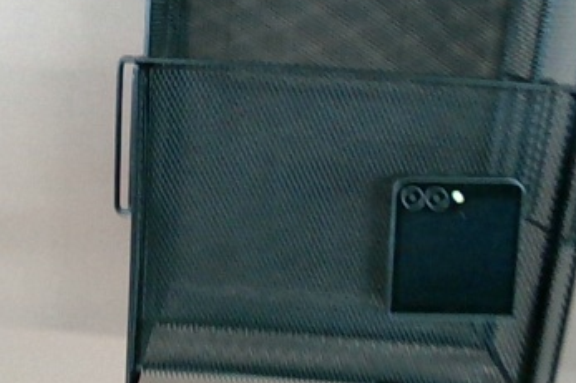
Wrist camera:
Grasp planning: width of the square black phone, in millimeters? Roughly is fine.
Approximately 70 mm.
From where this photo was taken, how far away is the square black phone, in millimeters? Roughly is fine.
I'd say 355 mm.
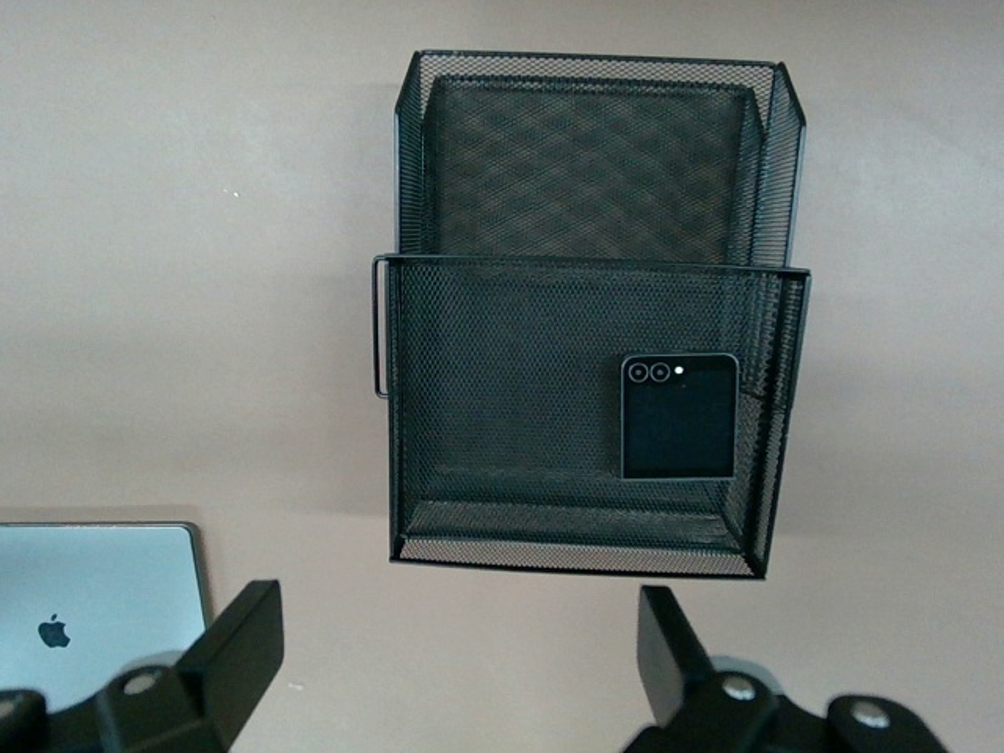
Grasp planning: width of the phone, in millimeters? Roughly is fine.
Approximately 71 mm.
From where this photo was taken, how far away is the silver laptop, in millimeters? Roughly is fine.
I'd say 582 mm.
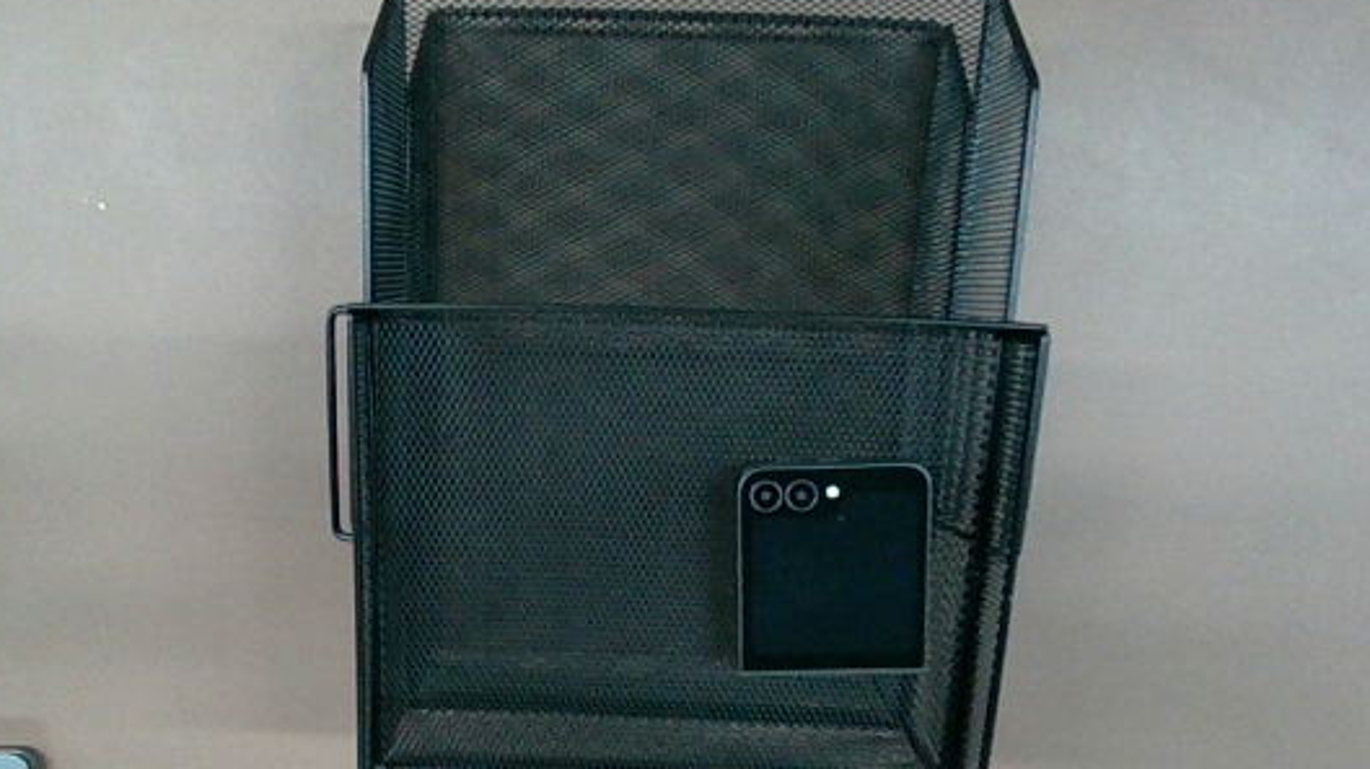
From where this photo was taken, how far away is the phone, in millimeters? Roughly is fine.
I'd say 377 mm.
